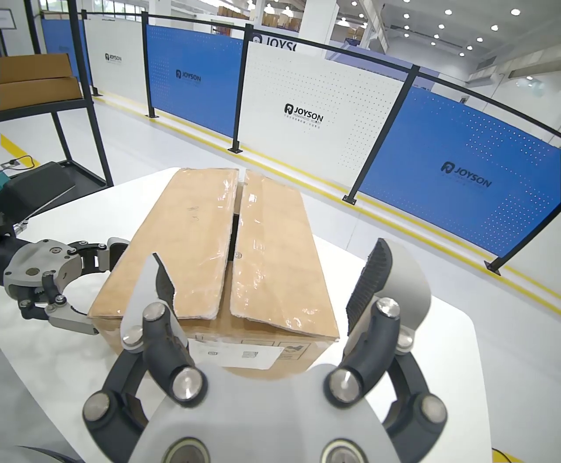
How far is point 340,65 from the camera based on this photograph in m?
1.669

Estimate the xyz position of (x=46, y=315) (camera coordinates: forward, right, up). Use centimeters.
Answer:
(19.7, -22.1, -7.7)

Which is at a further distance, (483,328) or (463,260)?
(463,260)

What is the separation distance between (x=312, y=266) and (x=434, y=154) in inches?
80.60

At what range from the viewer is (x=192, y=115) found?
250.0cm

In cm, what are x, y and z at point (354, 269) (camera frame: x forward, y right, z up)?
(52.3, 20.4, -8.8)

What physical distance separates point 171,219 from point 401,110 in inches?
82.10

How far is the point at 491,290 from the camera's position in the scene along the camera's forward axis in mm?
1624

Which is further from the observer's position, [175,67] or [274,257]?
[175,67]

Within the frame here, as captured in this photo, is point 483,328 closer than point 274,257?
No

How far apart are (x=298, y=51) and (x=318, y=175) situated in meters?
1.160

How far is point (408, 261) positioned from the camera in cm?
8.6

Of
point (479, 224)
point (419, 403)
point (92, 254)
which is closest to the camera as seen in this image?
point (419, 403)

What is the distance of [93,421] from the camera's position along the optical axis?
0.193 ft

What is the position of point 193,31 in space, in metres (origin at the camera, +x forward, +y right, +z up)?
(1.929, -0.775, 2.038)

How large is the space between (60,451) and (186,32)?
2.956 m

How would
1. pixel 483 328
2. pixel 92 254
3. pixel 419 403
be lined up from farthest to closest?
pixel 483 328, pixel 92 254, pixel 419 403

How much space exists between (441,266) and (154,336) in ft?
7.149

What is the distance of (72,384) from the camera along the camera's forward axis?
0.255 m

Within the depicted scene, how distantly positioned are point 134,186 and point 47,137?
2.275 metres

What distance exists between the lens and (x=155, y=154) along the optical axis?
2037 mm

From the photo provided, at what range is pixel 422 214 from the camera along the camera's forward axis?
1.971m

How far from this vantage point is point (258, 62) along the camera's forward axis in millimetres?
1894
